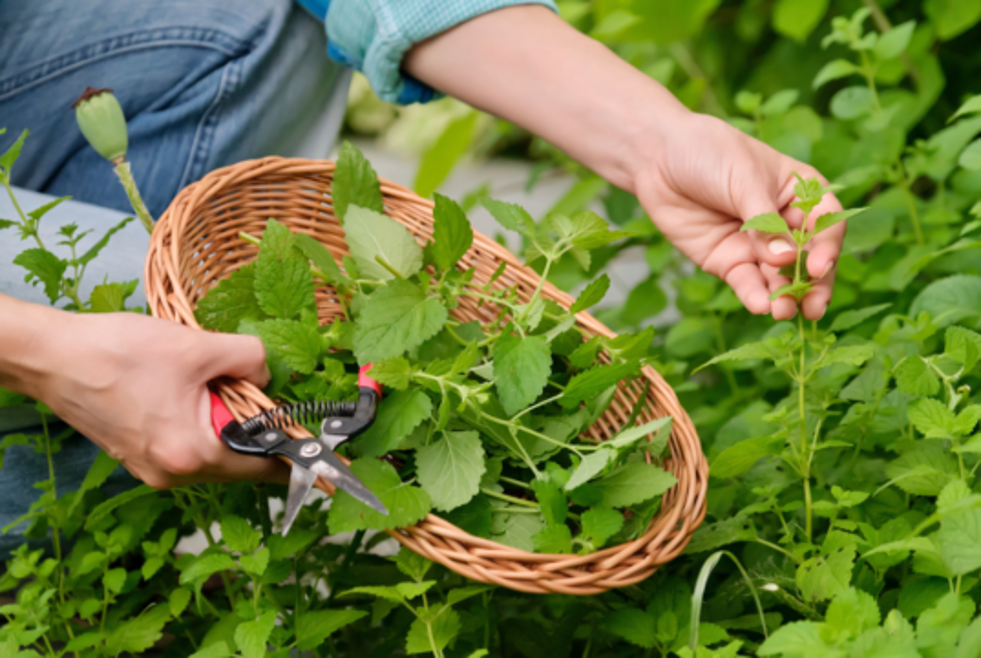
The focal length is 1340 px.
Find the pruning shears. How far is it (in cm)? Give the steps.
Pixel: (305, 448)
Edges: (214, 430), (364, 430)
Apparent span = 364 - 214 = 150 px
Real span ≈ 10.0 cm
Depth = focal length × real span / apparent span = 1340 × 10.0 / 150 = 89.3 cm
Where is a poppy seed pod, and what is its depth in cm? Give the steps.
Pixel: (103, 123)
Edges: (86, 88), (121, 161)
Apparent span = √((121 - 86)² + (161 - 88)²) = 81 px
Real span ≈ 6.3 cm
Depth = focal length × real span / apparent span = 1340 × 6.3 / 81 = 104.2 cm
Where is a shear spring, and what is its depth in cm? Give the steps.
Pixel: (298, 415)
Edges: (242, 424), (357, 404)
Apparent span = √((357 - 242)² + (424 - 404)²) = 117 px
Real span ≈ 8.0 cm
Depth = focal length × real span / apparent span = 1340 × 8.0 / 117 = 91.6 cm
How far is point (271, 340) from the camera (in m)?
0.964
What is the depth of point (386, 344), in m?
0.973
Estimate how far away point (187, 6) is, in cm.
135.9
